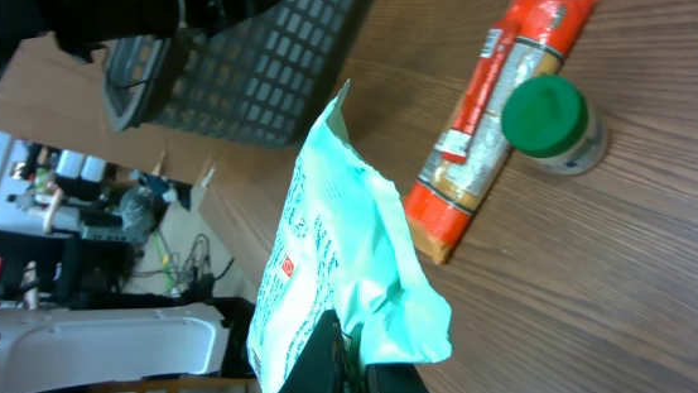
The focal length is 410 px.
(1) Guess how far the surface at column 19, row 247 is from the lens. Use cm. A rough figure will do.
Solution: 356
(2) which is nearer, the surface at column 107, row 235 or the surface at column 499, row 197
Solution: surface at column 499, row 197
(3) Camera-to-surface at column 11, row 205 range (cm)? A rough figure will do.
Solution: 366
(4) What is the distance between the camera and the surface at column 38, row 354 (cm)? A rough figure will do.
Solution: 34
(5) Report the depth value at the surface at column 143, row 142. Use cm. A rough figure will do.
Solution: 87
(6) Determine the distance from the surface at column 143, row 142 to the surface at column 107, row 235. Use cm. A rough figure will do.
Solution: 333
